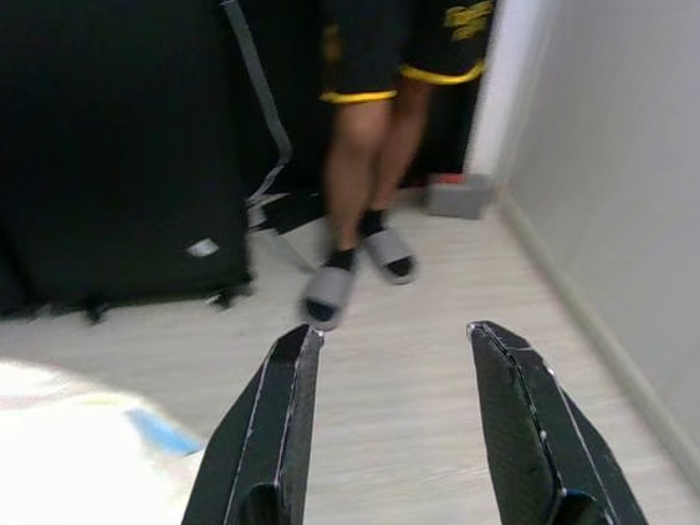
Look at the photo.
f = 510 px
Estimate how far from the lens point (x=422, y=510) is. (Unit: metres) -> approximately 0.866 m
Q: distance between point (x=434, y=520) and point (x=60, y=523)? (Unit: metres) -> approximately 0.692 m
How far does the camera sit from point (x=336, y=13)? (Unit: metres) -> approximately 0.855 m
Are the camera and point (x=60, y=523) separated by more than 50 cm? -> no
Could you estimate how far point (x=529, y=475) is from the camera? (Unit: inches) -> approximately 3.0 in
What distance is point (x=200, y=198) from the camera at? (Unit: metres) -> approximately 0.965 m
